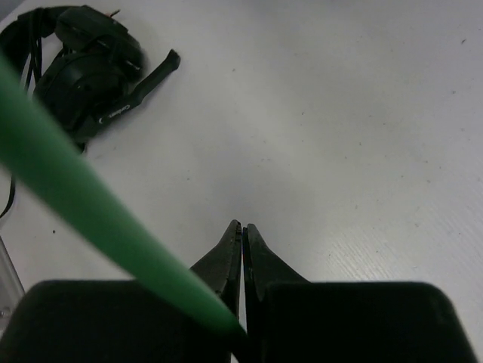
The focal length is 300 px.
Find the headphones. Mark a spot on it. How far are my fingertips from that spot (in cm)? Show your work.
Where the fingertips would meet: pixel (241, 230), depth ≈ 14.9 cm
Headphones: pixel (83, 88), depth ≈ 25.6 cm
Ahead = object depth - fingertip depth = 25.6 - 14.9 = 10.7 cm
Right of the fingertips ≈ -13.9 cm
Down from the fingertips ≈ -10.6 cm
Total distance = sqrt(ahead^2 + right^2 + down^2) = sqrt(10.7^2 + (-13.9)^2 + (-10.6)^2) = 20.5 cm
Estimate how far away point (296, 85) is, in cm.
28.9
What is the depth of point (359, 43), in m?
0.282
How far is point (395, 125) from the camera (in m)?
0.263
